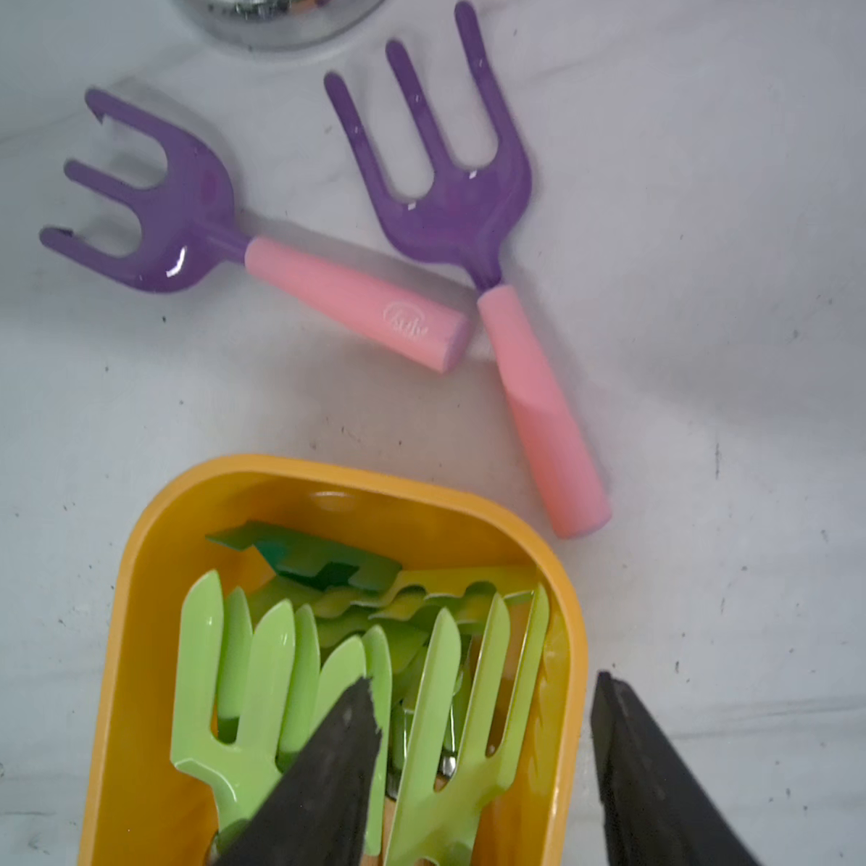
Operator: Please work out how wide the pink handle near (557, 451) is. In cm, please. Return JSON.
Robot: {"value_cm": 2.2}
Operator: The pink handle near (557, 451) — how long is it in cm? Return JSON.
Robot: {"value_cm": 10.2}
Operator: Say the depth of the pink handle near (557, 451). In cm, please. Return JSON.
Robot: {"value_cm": 19.7}
